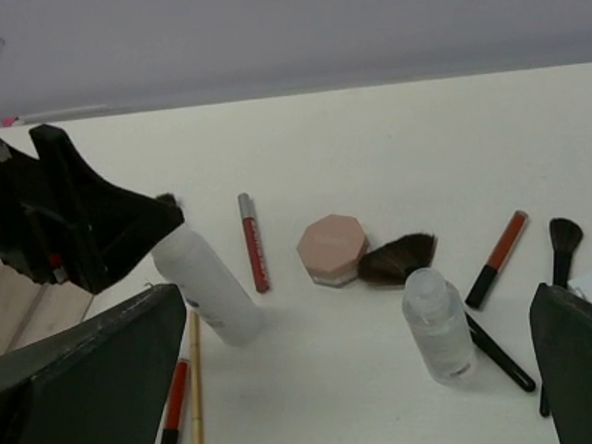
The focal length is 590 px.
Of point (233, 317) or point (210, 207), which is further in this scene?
point (210, 207)

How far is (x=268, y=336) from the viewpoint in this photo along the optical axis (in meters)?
0.531

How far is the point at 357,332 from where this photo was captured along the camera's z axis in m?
0.501

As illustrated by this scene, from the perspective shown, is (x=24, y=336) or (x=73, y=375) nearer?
(x=73, y=375)

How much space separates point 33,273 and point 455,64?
537 mm

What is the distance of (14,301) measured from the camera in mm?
680

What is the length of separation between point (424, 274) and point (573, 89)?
1.120 feet

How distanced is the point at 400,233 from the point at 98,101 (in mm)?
580

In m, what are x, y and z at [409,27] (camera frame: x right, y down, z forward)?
(0.134, -0.229, 0.673)

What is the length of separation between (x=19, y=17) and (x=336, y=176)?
507 millimetres

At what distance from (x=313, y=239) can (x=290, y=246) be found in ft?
0.155

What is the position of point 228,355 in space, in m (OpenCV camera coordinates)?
(-0.059, 0.121, 0.535)

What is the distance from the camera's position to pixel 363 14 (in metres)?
0.674

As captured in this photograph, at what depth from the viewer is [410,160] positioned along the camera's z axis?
0.603m

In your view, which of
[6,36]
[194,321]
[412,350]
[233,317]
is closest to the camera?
[412,350]

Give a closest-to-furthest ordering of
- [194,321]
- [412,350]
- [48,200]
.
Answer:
[48,200] → [412,350] → [194,321]

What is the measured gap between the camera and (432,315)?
0.375 m

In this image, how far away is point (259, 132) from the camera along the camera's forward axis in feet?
2.365

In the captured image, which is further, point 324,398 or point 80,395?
point 324,398

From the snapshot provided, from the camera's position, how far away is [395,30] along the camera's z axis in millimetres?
680

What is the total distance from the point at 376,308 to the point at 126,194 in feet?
0.799

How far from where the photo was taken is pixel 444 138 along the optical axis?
607 millimetres

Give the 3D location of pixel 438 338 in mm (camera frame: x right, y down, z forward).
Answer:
(97, 79, 389)
